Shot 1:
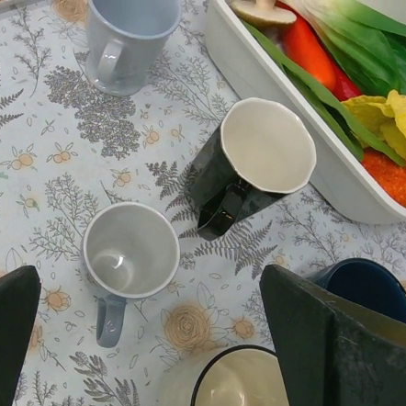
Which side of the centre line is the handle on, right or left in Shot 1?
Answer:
left
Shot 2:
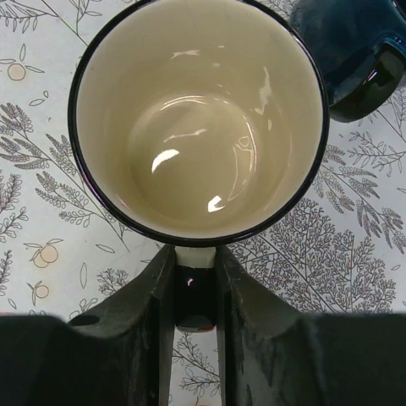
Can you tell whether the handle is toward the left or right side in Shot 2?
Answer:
right
